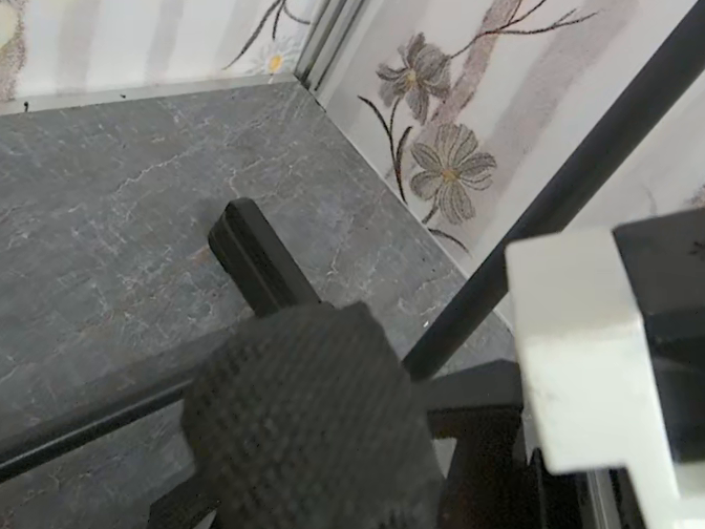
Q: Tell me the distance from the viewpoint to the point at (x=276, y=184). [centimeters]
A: 65.2 centimeters
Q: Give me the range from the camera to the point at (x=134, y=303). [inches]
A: 19.3 inches
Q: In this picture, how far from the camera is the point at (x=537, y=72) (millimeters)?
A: 673 millimeters
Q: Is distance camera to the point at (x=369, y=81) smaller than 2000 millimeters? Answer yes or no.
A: yes
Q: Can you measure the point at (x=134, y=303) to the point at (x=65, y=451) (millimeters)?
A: 111 millimeters
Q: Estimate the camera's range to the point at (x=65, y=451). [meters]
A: 0.408 meters
